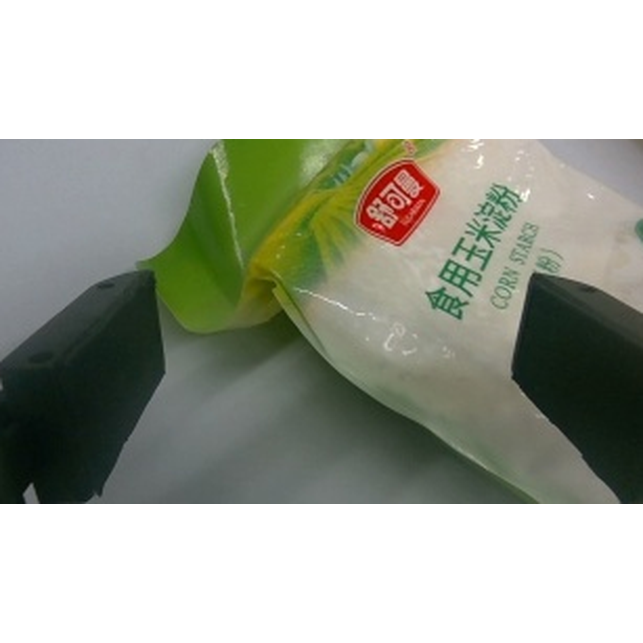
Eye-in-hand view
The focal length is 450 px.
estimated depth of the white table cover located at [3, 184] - 123 mm
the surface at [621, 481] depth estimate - 74 mm
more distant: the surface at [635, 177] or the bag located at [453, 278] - the surface at [635, 177]
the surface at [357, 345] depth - 109 mm
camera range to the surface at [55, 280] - 117 mm
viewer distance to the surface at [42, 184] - 127 mm
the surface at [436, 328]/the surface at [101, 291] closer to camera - the surface at [101, 291]
